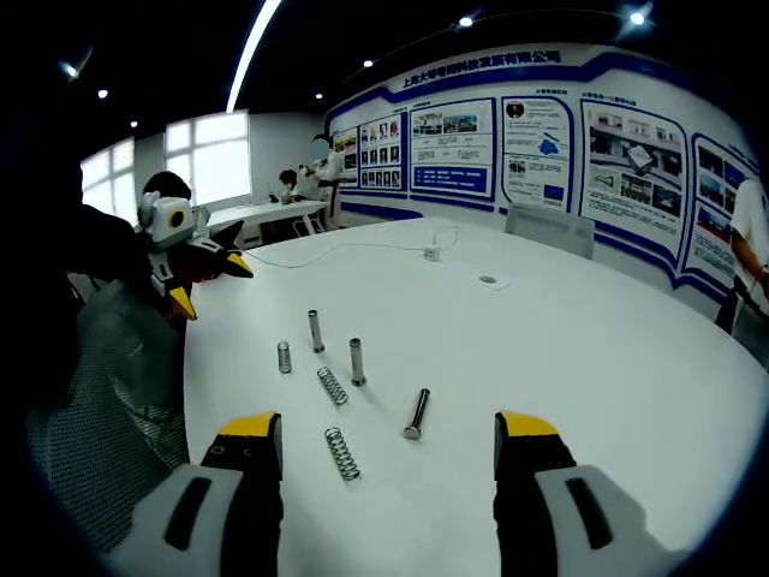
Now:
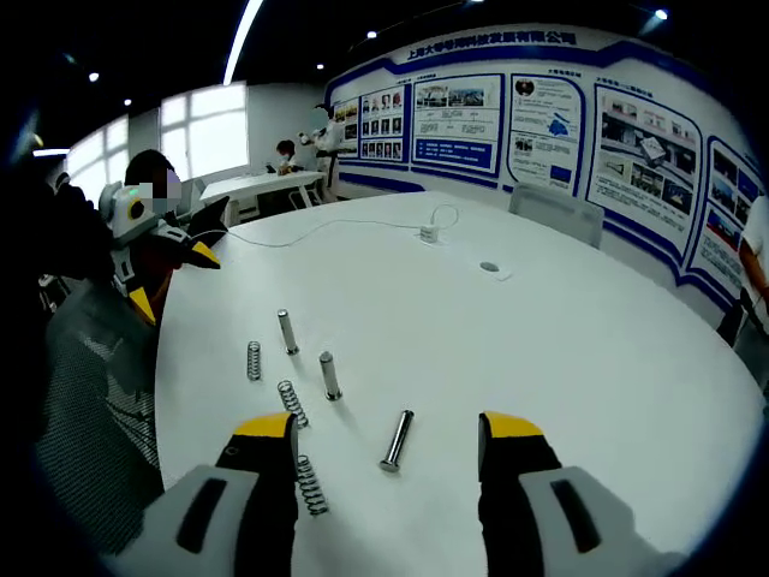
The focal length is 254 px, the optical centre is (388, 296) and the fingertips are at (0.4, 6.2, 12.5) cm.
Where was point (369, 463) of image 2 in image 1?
[394, 432]
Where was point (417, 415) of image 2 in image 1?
[433, 393]
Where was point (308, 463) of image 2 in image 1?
[340, 435]
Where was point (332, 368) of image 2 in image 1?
[361, 352]
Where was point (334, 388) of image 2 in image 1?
[360, 375]
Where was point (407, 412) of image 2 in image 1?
[425, 390]
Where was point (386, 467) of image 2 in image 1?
[409, 434]
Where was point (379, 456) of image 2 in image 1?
[402, 424]
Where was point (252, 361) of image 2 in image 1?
[283, 357]
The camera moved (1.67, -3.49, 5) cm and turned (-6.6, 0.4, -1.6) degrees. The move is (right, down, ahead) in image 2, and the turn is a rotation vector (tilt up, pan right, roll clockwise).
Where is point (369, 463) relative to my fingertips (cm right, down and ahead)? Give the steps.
Match in image 1: (394, 432)
Lens distortion: too large to triangulate
Depth by eye ≈ 17.8 cm
Right of the camera ≈ -1.6 cm
Down from the camera ≈ 13.8 cm
From the fingertips = (right, down, depth) − fingertips = (-1.6, 13.8, 17.8) − (0.4, 6.2, 12.5) = (-2.0, 7.6, 5.3) cm
Between the fingers? no
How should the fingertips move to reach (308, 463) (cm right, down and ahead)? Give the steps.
Match in image 1: (340, 435)
Lens distortion: too large to triangulate
Depth by eye ≈ 17.0 cm
Right of the camera ≈ -6.7 cm
Down from the camera ≈ 13.8 cm
From the fingertips = (right, down, depth) − fingertips = (-6.7, 13.8, 17.0) − (0.4, 6.2, 12.5) = (-7.1, 7.6, 4.5) cm
Between the fingers? no
